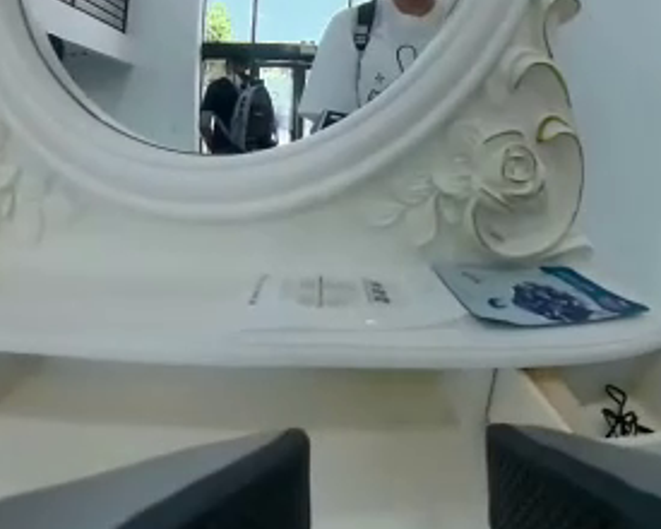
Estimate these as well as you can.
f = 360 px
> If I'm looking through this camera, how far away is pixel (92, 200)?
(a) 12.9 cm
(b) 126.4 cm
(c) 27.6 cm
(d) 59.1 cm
(c)
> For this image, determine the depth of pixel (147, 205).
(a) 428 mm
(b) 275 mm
(b)
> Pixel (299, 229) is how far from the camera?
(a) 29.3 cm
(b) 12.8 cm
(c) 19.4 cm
(a)
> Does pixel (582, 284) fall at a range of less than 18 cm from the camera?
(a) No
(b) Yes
(a)
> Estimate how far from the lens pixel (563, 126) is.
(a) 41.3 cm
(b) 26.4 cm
(b)
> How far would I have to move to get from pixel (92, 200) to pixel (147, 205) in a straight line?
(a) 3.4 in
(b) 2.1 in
(b)
